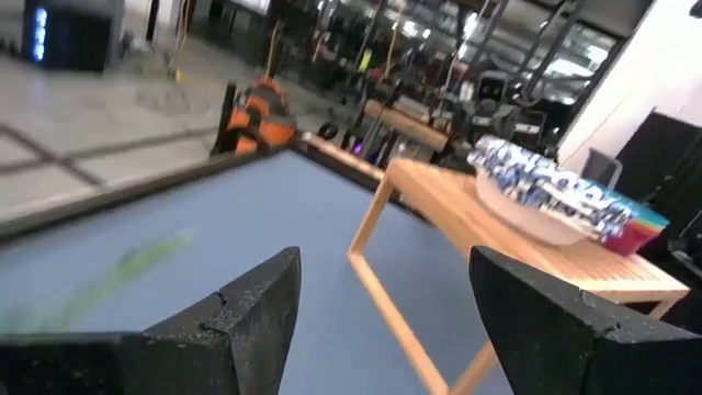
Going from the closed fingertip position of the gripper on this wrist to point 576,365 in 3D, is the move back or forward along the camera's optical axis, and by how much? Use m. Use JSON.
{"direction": "back", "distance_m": 0.046}

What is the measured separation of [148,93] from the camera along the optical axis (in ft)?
10.972

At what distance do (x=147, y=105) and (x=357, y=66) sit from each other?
2.420 m

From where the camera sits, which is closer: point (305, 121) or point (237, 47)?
point (305, 121)

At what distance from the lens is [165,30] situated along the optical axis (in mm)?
4914

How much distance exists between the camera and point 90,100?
273.3 cm

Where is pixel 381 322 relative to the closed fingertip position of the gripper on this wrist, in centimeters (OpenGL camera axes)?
(2.4, -13.1, -33.3)

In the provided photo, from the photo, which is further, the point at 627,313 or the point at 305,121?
the point at 305,121

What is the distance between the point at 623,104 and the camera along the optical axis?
2.995 m

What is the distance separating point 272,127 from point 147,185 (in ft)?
7.105

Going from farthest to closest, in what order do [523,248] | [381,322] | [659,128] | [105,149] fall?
[659,128], [105,149], [381,322], [523,248]

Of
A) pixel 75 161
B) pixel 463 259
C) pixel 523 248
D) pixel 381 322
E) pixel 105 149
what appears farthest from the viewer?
pixel 105 149

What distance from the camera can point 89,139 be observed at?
2.231 metres

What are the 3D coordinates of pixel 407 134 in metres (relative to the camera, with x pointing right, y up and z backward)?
(0.318, 0.400, -2.120)

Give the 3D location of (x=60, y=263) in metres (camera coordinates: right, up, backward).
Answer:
(-0.277, -0.059, -0.332)

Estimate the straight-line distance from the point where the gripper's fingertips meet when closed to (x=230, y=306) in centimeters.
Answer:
5.4

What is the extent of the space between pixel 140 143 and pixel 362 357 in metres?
2.639

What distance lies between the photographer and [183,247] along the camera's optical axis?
41.8cm

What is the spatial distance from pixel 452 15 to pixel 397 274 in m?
3.640

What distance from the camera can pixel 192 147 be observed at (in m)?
2.728

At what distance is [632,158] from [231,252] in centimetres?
343.6

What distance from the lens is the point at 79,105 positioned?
101.44 inches

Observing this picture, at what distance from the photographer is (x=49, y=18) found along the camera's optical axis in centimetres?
273.5

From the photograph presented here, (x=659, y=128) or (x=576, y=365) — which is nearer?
(x=576, y=365)

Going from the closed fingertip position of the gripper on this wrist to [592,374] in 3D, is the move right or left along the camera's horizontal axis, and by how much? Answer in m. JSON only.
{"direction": "right", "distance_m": 0.031}

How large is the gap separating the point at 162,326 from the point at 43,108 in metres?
3.140

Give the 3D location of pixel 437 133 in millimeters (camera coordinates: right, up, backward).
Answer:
(483, 397, -2070)
